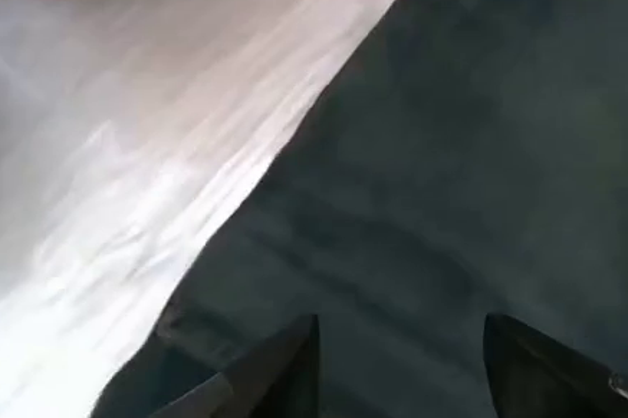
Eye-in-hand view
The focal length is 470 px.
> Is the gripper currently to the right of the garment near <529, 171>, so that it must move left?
No
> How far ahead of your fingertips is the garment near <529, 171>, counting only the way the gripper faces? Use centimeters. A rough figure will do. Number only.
15
